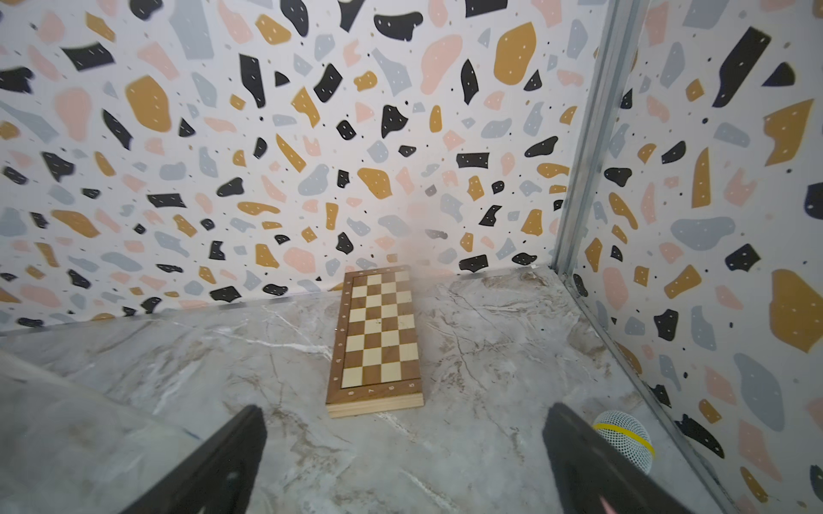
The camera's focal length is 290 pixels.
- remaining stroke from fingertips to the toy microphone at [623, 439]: 11 centimetres
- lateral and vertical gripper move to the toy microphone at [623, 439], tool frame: Right 21 centimetres, down 18 centimetres
